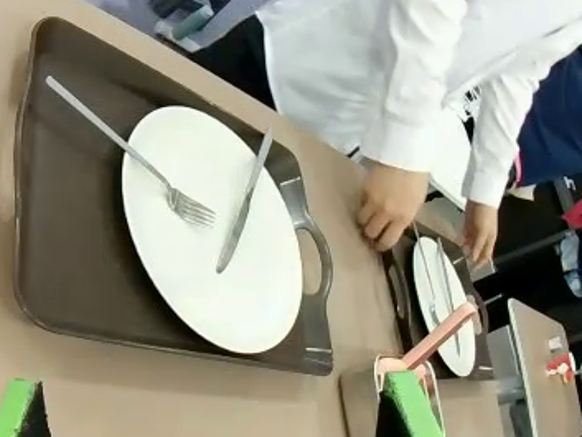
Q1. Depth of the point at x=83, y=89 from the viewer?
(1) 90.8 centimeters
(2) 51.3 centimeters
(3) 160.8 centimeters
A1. 2

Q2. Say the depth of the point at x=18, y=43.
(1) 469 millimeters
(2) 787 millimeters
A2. 1

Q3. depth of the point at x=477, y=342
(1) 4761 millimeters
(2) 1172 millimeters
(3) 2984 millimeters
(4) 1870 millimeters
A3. 2

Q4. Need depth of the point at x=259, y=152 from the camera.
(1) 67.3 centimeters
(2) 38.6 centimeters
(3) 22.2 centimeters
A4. 1

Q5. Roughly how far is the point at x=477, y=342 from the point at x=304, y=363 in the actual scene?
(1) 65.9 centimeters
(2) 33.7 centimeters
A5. 1

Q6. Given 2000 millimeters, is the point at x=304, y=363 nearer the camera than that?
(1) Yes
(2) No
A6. 1

